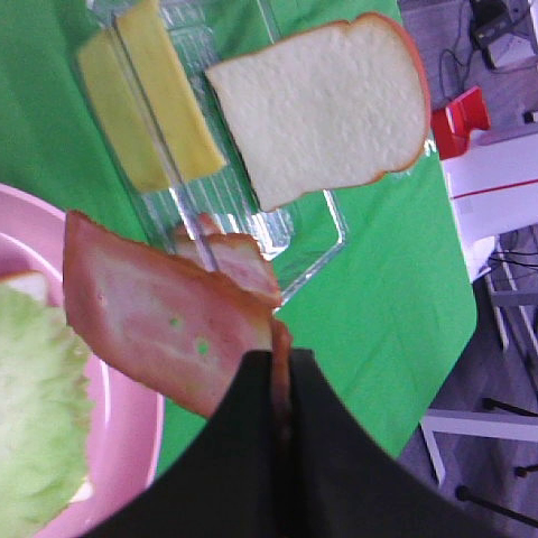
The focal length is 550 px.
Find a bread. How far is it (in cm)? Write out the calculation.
Position in the image: (326, 107)
Edges: (237, 144), (424, 74)
Span in the image = √((424 - 237)² + (144 - 74)²) = 200 px
Real span ≈ 13.2 cm
Distance from the camera = focal length × real span / span in the image = 550 × 13.2 / 200 = 36.3 cm
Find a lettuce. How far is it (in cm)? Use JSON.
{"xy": [2, 404], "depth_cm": 22.5}
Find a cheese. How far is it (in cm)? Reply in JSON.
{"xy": [120, 111], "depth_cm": 29.4}
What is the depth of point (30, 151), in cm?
27.7
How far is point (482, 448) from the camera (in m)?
2.519
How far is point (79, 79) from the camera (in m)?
0.303
